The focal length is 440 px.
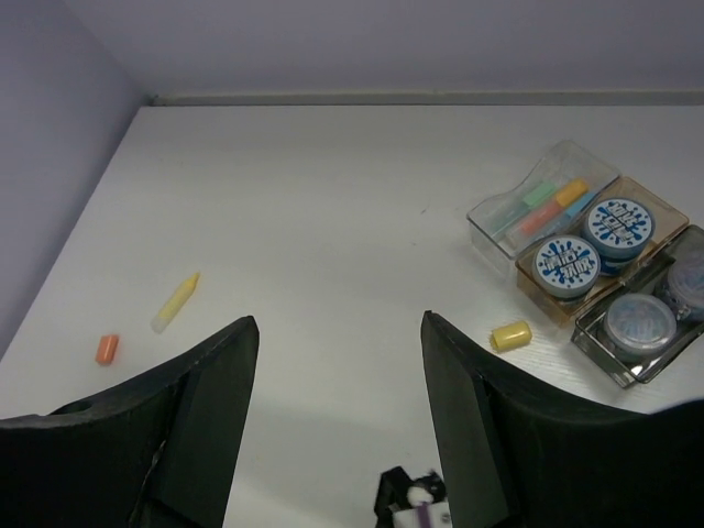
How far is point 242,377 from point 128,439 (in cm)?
6.5

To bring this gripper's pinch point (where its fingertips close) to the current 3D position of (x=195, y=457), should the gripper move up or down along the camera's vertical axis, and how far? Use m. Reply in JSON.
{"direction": "down", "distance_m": 0.021}

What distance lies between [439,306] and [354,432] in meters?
0.181

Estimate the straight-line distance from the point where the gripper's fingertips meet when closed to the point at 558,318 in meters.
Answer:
0.395

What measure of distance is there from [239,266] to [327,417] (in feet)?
0.860

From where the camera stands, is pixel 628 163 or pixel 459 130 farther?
pixel 459 130

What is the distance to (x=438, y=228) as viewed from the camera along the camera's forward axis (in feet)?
1.902

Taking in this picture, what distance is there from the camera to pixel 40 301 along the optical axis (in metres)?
0.742

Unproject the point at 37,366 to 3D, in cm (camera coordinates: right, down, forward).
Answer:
(-50.4, 15.9, 68.5)

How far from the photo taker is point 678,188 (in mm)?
509

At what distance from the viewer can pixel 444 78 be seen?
25.91 inches

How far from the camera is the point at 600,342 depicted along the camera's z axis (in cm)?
41.5

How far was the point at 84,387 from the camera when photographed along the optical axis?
642 millimetres

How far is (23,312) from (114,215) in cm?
23.0

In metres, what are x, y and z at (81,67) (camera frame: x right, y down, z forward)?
(-0.500, -0.366, 0.789)

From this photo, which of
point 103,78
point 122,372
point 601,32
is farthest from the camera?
point 103,78

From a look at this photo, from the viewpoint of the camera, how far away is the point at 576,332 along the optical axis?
44.8 cm

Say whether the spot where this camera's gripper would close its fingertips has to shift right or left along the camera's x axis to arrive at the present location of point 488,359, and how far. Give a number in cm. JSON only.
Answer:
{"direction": "right", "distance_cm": 3.6}

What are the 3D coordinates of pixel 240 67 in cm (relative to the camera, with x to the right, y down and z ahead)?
(-19.9, -34.9, 75.6)

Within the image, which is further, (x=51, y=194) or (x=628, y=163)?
(x=51, y=194)

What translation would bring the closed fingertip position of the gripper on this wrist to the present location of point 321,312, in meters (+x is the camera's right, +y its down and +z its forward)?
(-0.038, 0.041, 0.430)

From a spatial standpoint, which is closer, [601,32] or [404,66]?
[601,32]

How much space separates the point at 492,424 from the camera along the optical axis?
0.075 meters

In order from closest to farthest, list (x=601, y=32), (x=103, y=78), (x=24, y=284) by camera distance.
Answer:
(x=601, y=32)
(x=24, y=284)
(x=103, y=78)

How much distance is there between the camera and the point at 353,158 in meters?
0.670

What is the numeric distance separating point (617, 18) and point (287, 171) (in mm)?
481

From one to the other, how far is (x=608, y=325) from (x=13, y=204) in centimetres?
88.2
